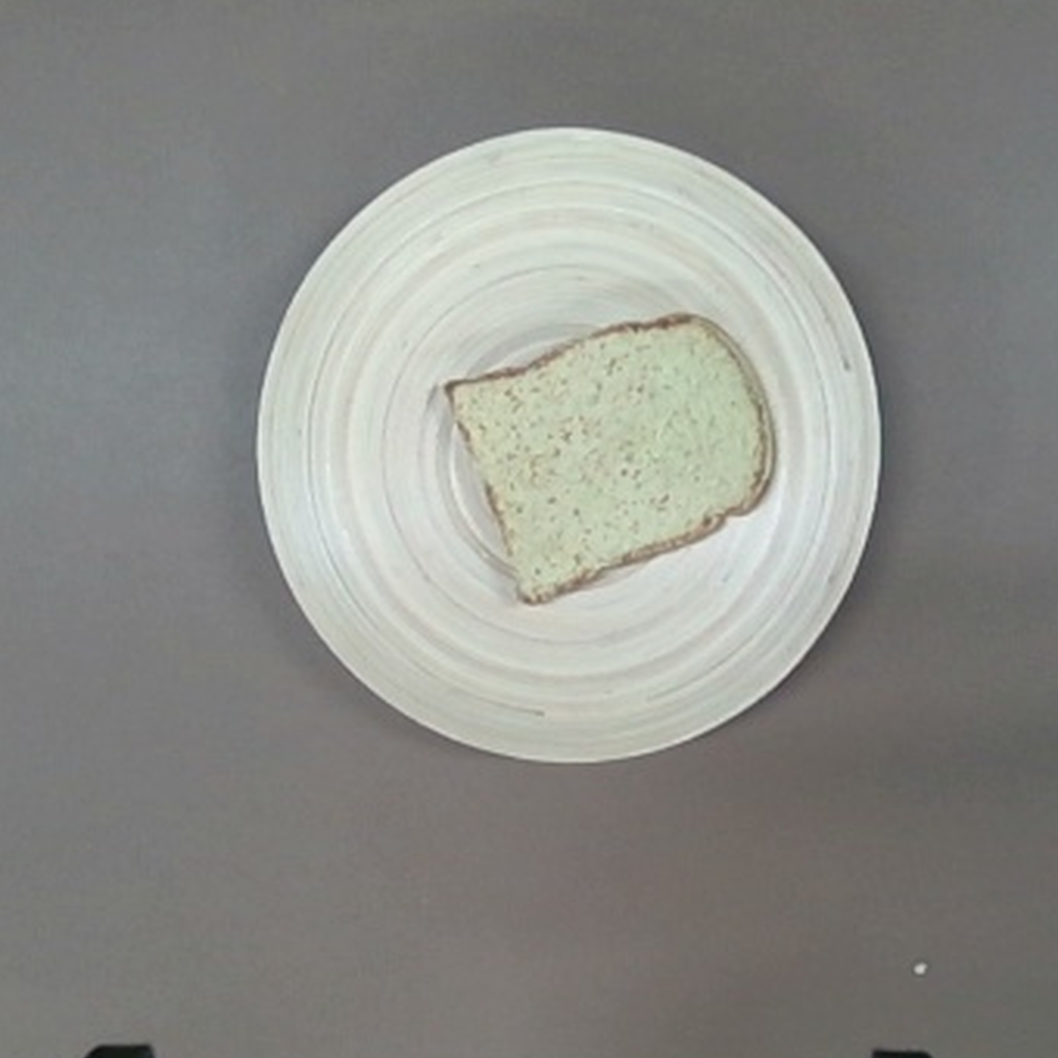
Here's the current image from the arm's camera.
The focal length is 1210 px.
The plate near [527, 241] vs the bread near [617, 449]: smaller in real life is the bread.
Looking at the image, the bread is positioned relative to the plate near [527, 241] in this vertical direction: down.
